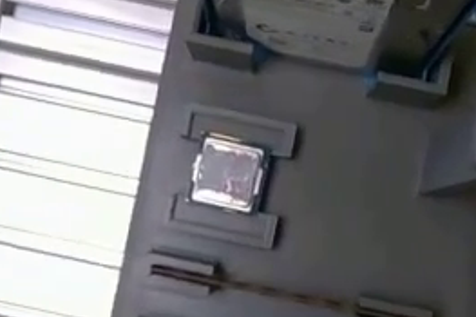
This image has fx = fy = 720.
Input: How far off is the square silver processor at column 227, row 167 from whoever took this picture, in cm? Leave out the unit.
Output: 36.0
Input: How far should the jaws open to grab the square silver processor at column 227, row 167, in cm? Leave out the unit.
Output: 3.5
